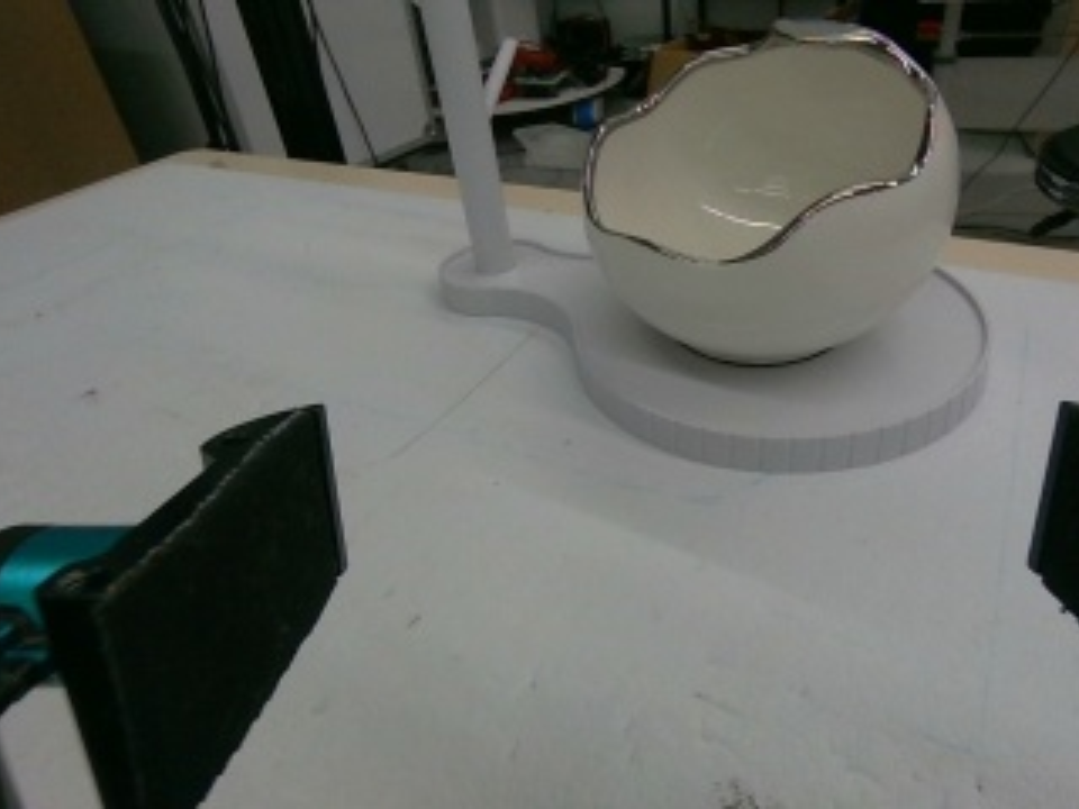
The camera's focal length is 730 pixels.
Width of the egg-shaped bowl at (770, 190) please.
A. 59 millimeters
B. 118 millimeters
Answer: B.
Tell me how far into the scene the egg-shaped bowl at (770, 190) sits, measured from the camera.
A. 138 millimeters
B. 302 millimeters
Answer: B.
